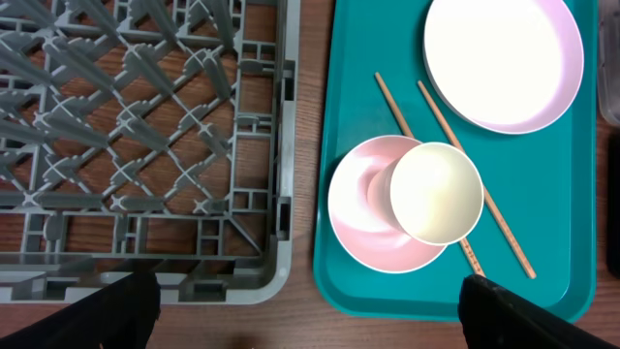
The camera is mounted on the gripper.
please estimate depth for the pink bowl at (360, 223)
The pink bowl at (360, 223) appears at a camera distance of 31.0 centimetres.
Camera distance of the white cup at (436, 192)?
The camera sees the white cup at (436, 192) at a depth of 24.6 centimetres.
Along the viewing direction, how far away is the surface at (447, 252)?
The distance between the camera and the surface at (447, 252) comes out to 32.4 centimetres.
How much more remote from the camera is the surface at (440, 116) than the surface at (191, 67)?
The depth gap between the surface at (191, 67) and the farther surface at (440, 116) is 4.5 centimetres.
